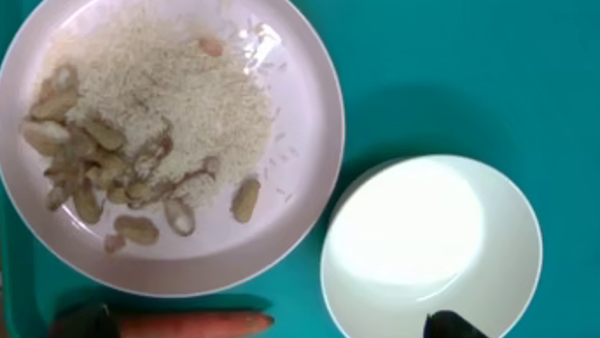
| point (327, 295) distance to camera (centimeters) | 30 |
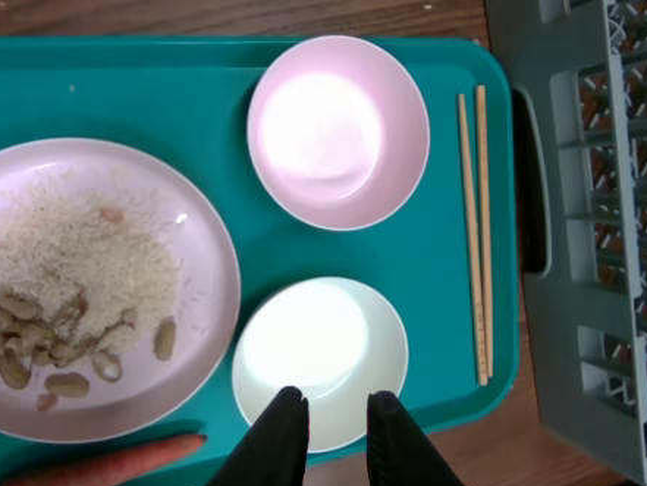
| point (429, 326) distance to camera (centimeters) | 38 |
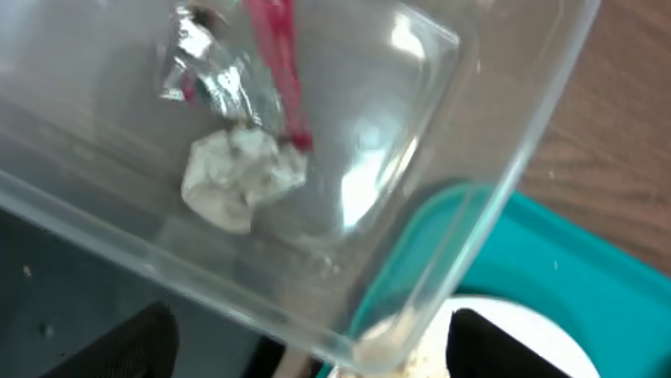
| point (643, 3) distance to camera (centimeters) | 27 |
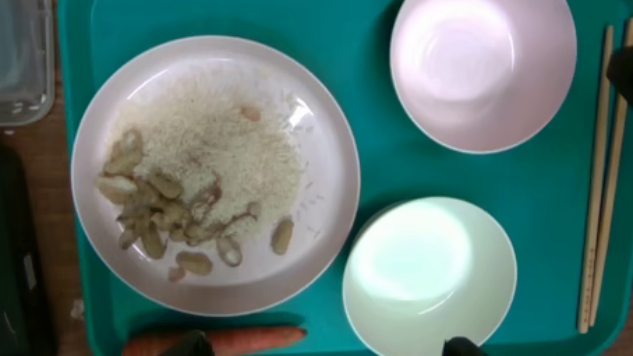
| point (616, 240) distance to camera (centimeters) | 35 |
